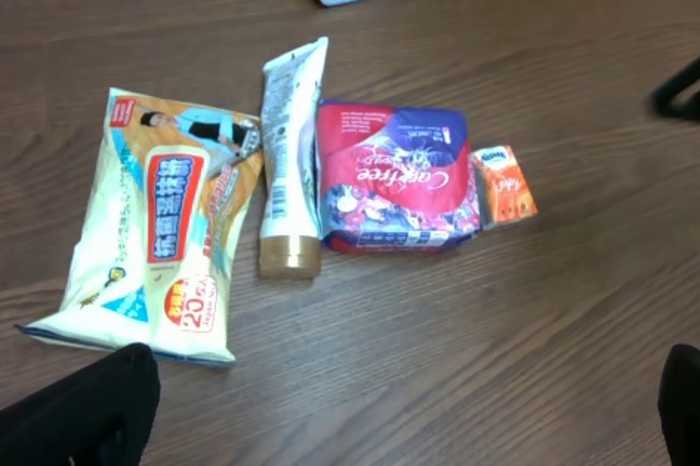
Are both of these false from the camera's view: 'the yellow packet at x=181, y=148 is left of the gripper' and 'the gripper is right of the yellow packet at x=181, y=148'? no
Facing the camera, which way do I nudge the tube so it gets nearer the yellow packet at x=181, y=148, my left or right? right
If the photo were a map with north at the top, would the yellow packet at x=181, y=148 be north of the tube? yes
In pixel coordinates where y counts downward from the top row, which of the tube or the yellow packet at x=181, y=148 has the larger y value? the tube
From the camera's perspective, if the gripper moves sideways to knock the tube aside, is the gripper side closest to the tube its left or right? left
